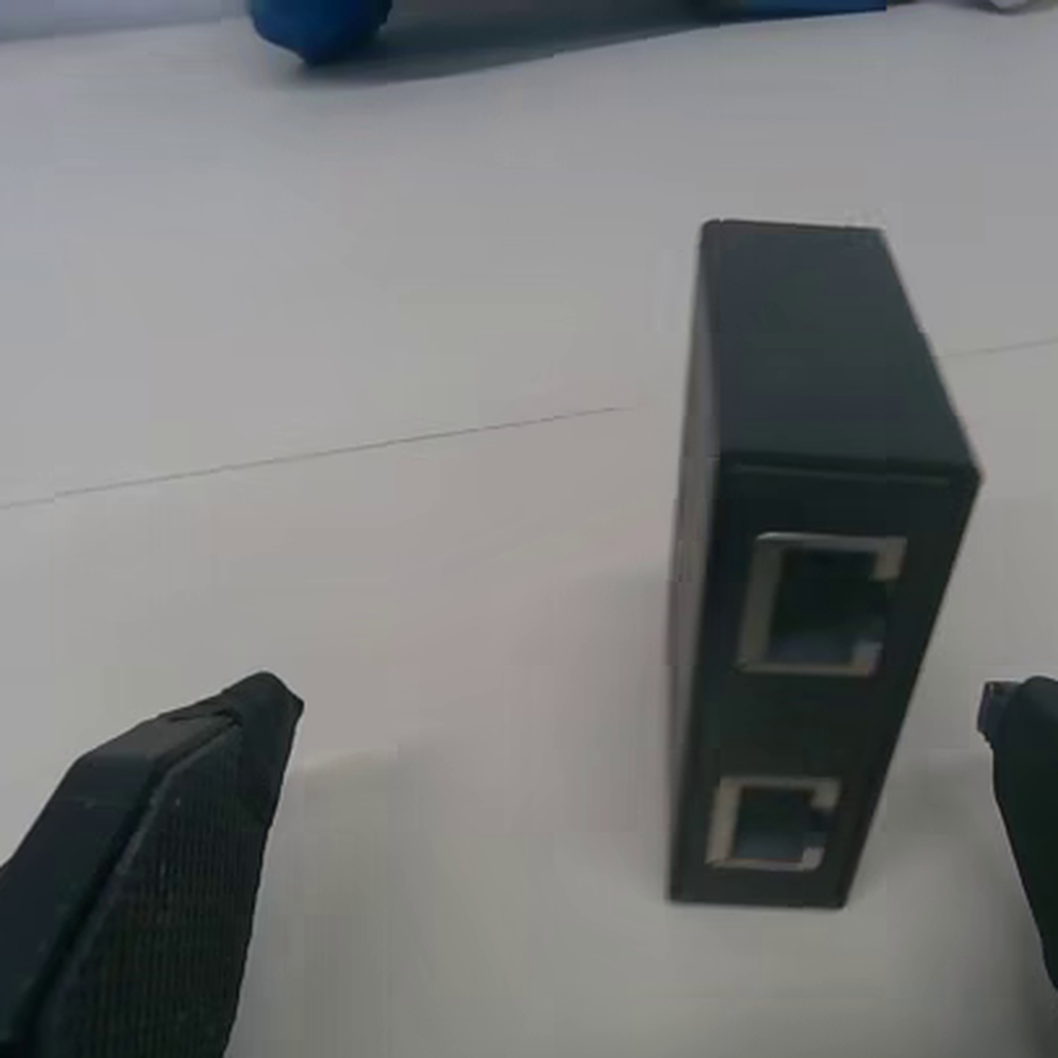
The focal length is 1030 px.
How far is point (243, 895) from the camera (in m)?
0.084
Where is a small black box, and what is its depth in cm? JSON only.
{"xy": [827, 466], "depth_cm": 7.5}
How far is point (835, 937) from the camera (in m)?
0.102
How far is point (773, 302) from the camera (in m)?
0.095
